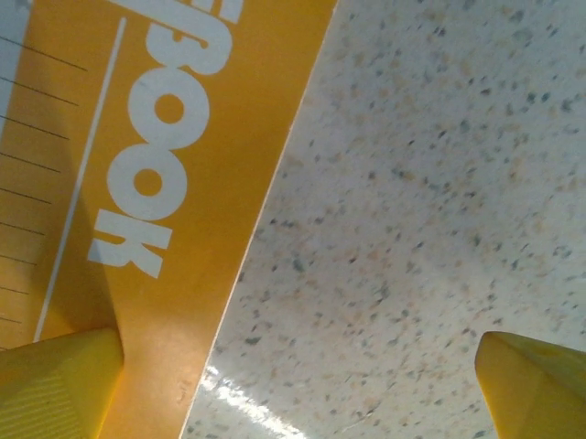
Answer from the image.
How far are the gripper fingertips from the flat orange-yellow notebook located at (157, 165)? 59 mm
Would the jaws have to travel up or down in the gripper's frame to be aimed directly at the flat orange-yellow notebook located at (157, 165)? up
